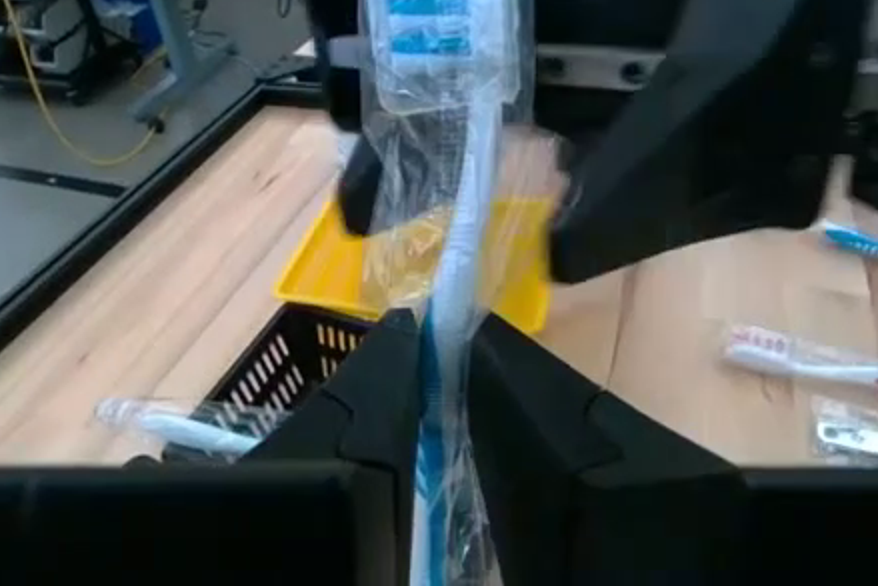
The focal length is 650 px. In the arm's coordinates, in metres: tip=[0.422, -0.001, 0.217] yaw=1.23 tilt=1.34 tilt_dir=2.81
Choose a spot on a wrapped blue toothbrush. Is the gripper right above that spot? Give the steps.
Wrapped blue toothbrush: pixel (429, 47)
Going straight down, the gripper lands at: (443, 344)
Gap right in the picture ≈ 0.001 m
Gap up in the picture ≈ 0.017 m
Picture right, in the arm's axes = (cos(yaw), sin(yaw)) = (cos(1.23), sin(1.23)) = (0.334, 0.942)
Picture up, in the arm's axes = (-sin(yaw), cos(yaw)) = (-0.942, 0.334)
Move = gap right × picture right + gap up × picture up = 0.001 × (0.334, 0.942) + 0.017 × (-0.942, 0.334) = (-0.016, 0.007) m
Goal = tip + move = (0.422, -0.001) + (-0.016, 0.007) = (0.406, 0.006) m
Distance to move = √((-0.016)² + 0.007²) = 0.017 m
Lined up (within 0.02 m)? 0.017 < 0.02, so yes
